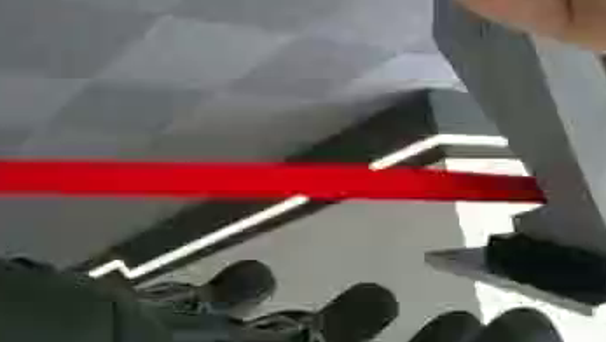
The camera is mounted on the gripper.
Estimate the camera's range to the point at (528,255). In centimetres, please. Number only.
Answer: 115.6
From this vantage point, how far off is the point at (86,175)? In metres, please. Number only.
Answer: 0.778
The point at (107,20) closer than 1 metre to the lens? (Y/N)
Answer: N.
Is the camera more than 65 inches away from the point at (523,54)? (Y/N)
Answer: N.
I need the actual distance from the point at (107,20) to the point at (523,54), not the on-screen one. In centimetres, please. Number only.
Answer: 134.8
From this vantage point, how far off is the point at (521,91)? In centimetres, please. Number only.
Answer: 120.1
